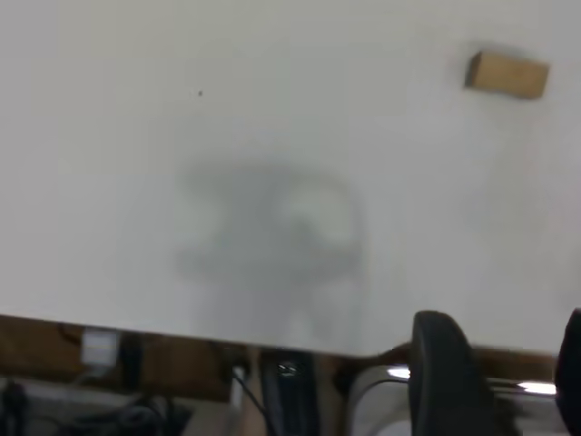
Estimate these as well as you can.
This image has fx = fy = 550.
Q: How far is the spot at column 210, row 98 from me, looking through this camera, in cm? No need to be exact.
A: Depth: 51 centimetres.
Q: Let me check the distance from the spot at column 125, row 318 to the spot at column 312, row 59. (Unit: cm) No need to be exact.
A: About 30 centimetres, straight-line.
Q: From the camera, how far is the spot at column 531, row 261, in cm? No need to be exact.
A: Estimated at 52 centimetres.
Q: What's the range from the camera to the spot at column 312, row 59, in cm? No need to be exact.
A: 51 centimetres from the camera.
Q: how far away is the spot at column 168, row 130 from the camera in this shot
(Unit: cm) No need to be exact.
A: Looks like 51 centimetres.
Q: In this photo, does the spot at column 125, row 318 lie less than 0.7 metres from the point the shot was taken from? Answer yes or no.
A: yes
